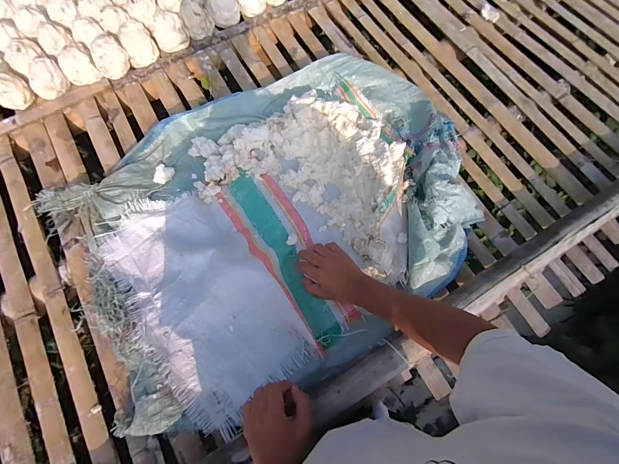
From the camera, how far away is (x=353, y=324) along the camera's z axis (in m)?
0.602

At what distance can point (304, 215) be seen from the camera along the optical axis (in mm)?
719

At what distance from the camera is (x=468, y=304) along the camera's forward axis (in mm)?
566

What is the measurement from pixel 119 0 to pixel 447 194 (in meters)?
1.002

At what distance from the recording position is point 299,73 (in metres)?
0.798

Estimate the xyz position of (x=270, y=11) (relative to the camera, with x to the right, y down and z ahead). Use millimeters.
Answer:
(-116, -655, 921)

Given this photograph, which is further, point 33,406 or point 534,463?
point 33,406

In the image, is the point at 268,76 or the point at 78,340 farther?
the point at 268,76

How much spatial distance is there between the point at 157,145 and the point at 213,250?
1.043 feet

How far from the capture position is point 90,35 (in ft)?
2.629

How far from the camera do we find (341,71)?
81.6cm

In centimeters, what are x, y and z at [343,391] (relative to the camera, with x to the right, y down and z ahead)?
(5.6, 26.4, 51.2)

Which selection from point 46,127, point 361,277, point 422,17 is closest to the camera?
point 361,277

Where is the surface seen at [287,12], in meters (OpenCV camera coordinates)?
(-0.064, -0.654, 0.924)

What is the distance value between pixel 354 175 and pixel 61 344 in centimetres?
68.4

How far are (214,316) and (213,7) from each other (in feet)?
2.698

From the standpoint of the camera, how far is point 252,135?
0.749 metres

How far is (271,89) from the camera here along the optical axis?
0.796m

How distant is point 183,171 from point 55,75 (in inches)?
15.89

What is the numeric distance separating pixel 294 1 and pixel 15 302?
41.27 inches

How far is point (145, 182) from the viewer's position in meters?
0.718

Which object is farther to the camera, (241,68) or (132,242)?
(241,68)

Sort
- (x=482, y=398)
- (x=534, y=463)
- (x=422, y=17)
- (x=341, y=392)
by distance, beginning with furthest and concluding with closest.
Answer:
(x=422, y=17), (x=341, y=392), (x=482, y=398), (x=534, y=463)
